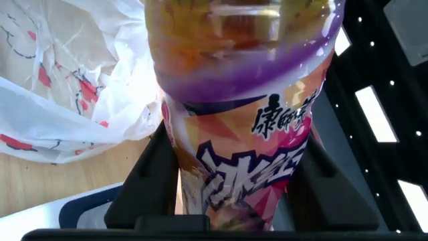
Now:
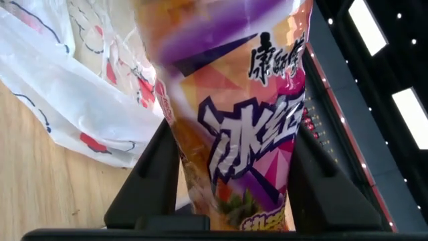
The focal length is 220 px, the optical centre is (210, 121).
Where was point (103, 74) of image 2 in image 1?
[34, 78]
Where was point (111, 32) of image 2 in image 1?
[48, 36]
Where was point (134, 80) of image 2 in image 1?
[74, 82]
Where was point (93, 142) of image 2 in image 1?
[13, 142]
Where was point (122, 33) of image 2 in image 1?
[62, 37]
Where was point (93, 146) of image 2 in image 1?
[14, 145]
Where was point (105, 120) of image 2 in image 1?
[26, 121]
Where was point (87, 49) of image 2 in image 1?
[16, 54]
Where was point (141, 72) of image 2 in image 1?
[84, 74]
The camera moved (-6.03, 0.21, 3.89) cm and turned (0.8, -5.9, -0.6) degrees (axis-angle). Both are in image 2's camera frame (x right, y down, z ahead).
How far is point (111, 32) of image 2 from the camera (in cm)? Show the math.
Match in image 1: (48, 36)
Lens distortion: small
Without the rotation = (48, 36) rotated by (-0.8, 5.9, 0.6) degrees = (82, 43)
Shift in x = 82 − 111 = -29 px
Pixels from centre = 82 − 210 = -128 px
Depth = (focal length × move right − pixels from centre × move ahead) / shift = (220 × (-6.03) − (-128) × 3.89) / (-29) = (-1326.6 − (-497.92)) / (-29) = -828.68 / (-29) = 28.6 cm
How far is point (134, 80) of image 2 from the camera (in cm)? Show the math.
Match in image 1: (74, 82)
Lens distortion: small
Without the rotation = (74, 82) rotated by (-0.8, 5.9, 0.6) degrees = (104, 86)
Shift in x = 104 − 134 = -30 px
Pixels from centre = 104 − 210 = -106 px
Depth = (focal length × move right − pixels from centre × move ahead) / shift = (220 × (-6.03) − (-106) × 3.89) / (-30) = (-1326.6 − (-412.34)) / (-30) = -914.26 / (-30) = 30.5 cm
